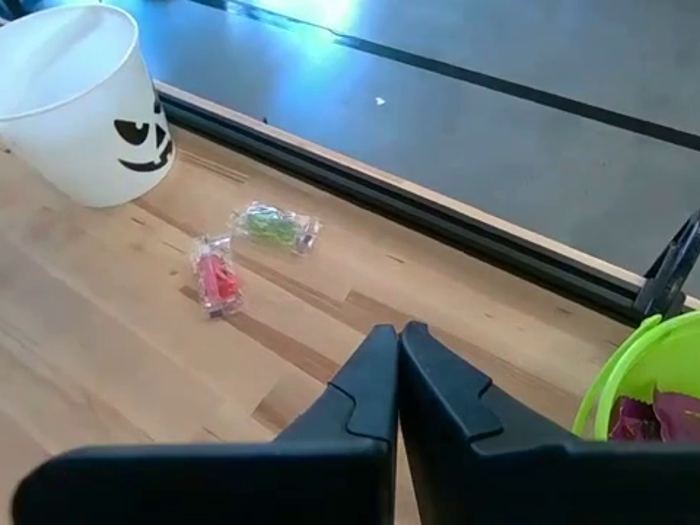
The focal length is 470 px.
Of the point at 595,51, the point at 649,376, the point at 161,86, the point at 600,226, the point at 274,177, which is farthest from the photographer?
the point at 595,51

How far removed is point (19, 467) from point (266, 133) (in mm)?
317

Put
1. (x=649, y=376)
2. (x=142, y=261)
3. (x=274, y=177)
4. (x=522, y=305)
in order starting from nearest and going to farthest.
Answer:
(x=649, y=376), (x=522, y=305), (x=142, y=261), (x=274, y=177)

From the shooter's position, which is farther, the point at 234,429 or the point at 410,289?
the point at 410,289

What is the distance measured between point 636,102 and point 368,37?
1.126m

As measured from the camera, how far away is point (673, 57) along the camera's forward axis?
180.1cm

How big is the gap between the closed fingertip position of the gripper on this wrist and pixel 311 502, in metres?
0.075

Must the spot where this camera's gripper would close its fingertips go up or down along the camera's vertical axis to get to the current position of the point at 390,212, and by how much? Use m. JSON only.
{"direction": "up", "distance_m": 0.060}

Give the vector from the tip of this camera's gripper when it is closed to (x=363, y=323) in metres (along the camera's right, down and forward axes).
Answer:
(-0.002, 0.025, 0.230)

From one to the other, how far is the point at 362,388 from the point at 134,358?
0.317 meters

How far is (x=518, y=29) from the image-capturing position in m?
2.009

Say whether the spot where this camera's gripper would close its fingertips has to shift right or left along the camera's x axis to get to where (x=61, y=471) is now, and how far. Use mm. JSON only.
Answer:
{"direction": "left", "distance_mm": 33}

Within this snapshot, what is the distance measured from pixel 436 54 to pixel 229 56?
0.932m

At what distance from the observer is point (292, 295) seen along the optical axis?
358mm

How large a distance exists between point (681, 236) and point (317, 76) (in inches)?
73.39

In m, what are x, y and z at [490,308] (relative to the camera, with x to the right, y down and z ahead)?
(0.100, 0.033, 0.334)

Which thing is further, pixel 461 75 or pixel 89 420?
pixel 461 75

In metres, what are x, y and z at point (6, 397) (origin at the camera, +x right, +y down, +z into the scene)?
(-0.244, 0.096, 0.335)

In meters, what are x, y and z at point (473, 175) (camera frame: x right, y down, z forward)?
(0.406, -0.285, 1.552)

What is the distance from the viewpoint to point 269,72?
2039mm

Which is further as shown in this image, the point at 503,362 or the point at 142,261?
the point at 142,261

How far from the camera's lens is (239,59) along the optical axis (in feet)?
6.976

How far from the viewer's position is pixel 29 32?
1.322ft

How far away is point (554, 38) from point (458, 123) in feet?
2.212

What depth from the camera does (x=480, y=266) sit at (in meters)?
0.355

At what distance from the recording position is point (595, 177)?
1.500m

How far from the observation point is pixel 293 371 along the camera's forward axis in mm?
324
